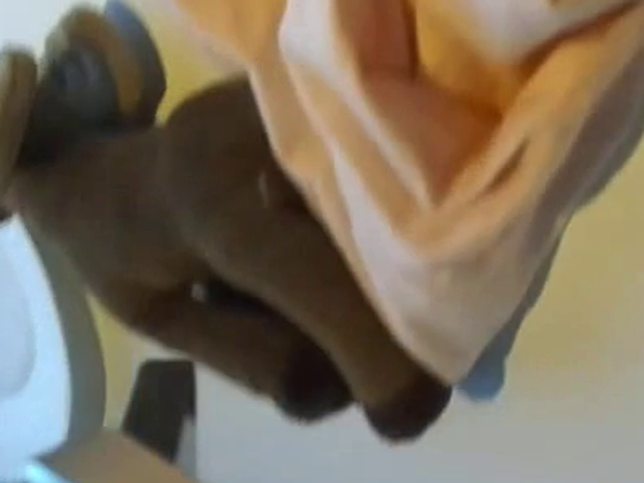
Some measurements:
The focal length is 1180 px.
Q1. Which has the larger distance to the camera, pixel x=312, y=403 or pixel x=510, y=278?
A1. pixel x=312, y=403

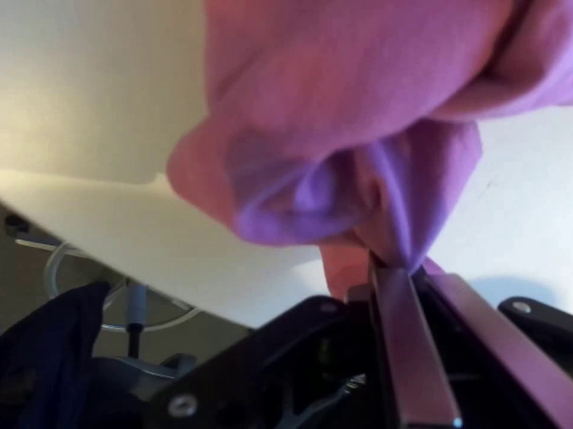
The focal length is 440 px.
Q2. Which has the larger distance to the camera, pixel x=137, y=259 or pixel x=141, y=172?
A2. pixel x=137, y=259

